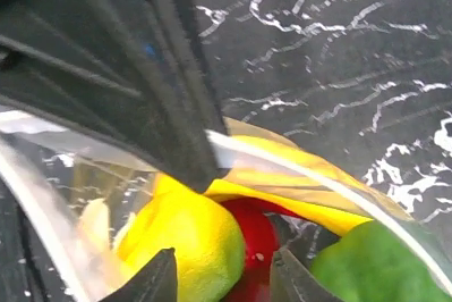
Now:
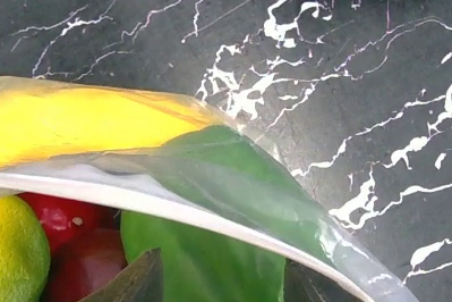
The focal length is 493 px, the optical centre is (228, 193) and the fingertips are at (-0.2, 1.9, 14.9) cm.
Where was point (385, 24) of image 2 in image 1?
out of view
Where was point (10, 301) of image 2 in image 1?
[206, 289]
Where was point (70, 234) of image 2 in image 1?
[247, 261]
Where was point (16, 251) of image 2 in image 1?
[224, 253]
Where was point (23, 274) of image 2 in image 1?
[223, 271]
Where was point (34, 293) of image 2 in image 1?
[223, 291]
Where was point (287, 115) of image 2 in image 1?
[441, 215]
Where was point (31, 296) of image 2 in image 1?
[220, 292]
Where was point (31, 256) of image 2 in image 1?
[232, 261]
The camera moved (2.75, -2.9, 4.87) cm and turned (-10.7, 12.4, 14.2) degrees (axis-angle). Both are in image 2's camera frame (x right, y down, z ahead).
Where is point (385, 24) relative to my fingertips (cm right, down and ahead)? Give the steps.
Same point in image 1: out of view, so can't triangulate
Depth by eye: about 32.8 cm
Right of the camera = (x - centre x) * depth / focal length = (385 - 228) * 32.8 / 493 = 10.4 cm
Down from the camera = (y - centre y) * depth / focal length = (24 - 193) * 32.8 / 493 = -11.2 cm
Offset = (right, down, depth) - fingertips = (10.4, -11.2, 32.8) - (-0.2, 1.9, 14.9) = (10.6, -13.1, 17.9) cm
Is that point where the fingertips would close? no
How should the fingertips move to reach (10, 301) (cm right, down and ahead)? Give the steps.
Same point in image 1: (206, 289)
Lens distortion: small
Without the rotation = (206, 289) rotated by (10.7, -12.4, -14.2) degrees = (112, 214)
Shift in x = 112 - 10 = 102 px
Pixels from centre = 112 - 228 = -116 px
Depth = (focal length * move right - pixels from centre * move ahead) / shift = (493 * 2.75 - (-116) * 4.87) / 102 = (1355.75 - (-564.92)) / 102 = 1920.67 / 102 = 18.8 cm
Right of the camera = (x - centre x) * depth / focal length = (10 - 228) * 18.8 / 493 = -8.3 cm
Down from the camera = (y - centre y) * depth / focal length = (301 - 193) * 18.8 / 493 = 4.1 cm
Offset = (right, down, depth) - fingertips = (-8.3, 4.1, 18.8) - (-0.2, 1.9, 14.9) = (-8.1, 2.2, 3.9) cm
Is that point where the fingertips would close? no
